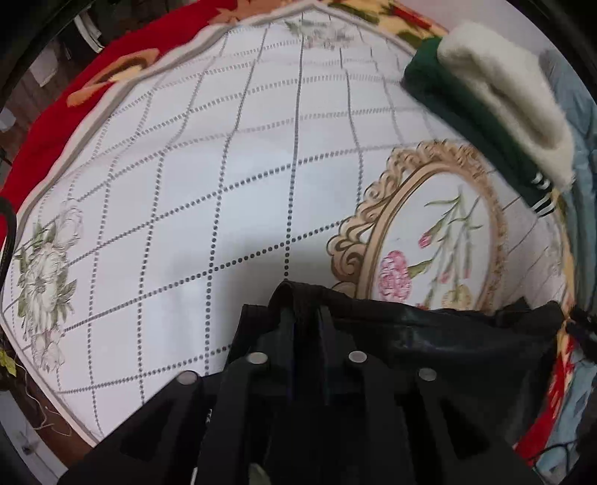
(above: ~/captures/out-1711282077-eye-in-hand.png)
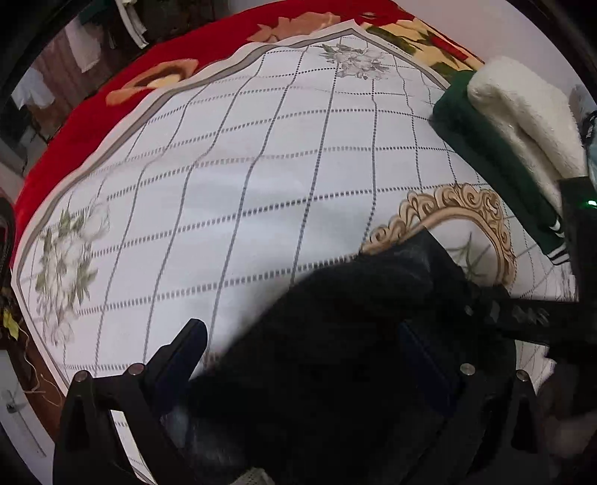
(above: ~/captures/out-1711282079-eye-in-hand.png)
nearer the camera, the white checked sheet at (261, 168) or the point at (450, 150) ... the white checked sheet at (261, 168)
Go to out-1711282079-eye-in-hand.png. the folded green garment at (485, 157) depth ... 21.7 cm
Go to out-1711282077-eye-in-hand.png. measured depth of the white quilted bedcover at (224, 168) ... 16.7 cm
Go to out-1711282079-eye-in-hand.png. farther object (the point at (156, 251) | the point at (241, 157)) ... the point at (241, 157)
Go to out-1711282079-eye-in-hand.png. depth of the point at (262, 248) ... 18.0 cm
